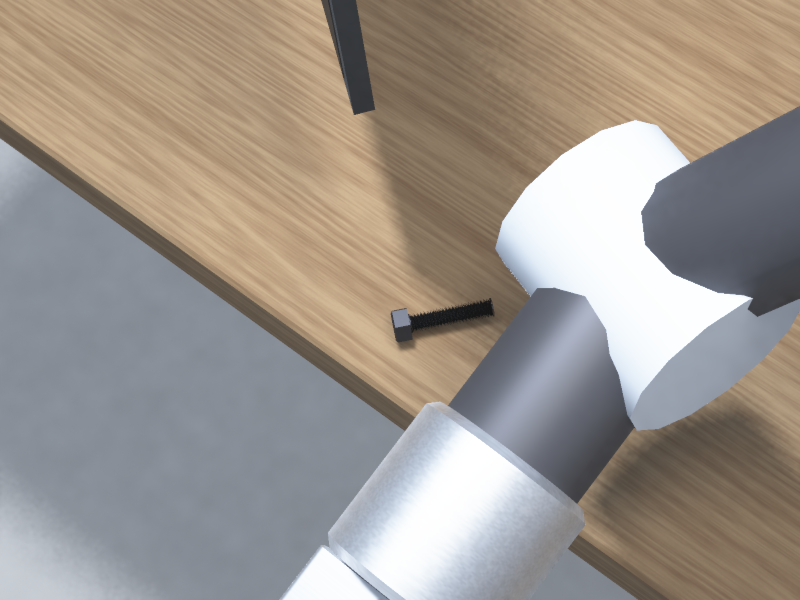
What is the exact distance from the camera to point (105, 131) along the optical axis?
2.549 feet

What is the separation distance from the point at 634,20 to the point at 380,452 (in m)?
0.853

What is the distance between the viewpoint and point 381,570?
1.705 ft

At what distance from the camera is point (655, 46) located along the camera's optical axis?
0.773m

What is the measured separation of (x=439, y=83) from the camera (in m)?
0.774

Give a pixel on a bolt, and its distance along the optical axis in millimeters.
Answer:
[437, 317], 715 millimeters

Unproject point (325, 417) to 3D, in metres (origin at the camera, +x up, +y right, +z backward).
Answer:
(-0.105, -0.067, -1.604)

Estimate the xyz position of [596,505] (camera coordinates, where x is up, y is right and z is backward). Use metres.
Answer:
(-0.078, 0.075, -0.684)

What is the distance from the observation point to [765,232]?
49.8 centimetres

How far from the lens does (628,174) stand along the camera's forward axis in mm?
536

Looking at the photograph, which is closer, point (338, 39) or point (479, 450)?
point (479, 450)

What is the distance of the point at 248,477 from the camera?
5.200 feet

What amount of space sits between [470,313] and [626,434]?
0.588 ft

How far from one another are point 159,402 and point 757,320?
1.140 m

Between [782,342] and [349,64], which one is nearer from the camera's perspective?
[349,64]

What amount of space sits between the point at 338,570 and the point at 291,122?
288 millimetres

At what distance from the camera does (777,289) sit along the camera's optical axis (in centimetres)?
51.1
